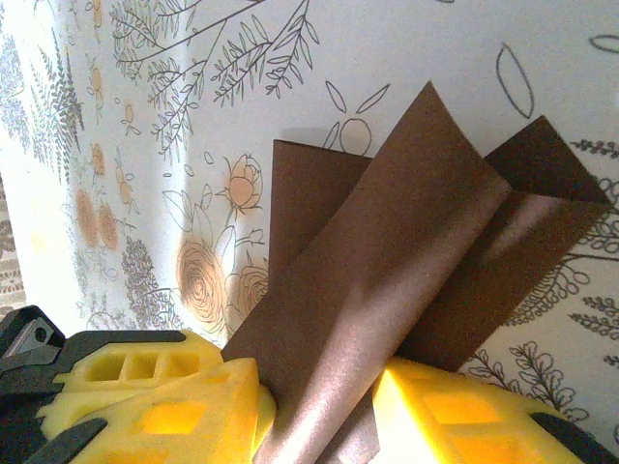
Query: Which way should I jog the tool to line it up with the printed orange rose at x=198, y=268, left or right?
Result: left
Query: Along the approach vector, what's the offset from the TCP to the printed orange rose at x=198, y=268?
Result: 0.063 metres
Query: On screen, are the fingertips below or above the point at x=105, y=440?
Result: above
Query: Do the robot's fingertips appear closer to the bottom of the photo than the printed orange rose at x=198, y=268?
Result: yes
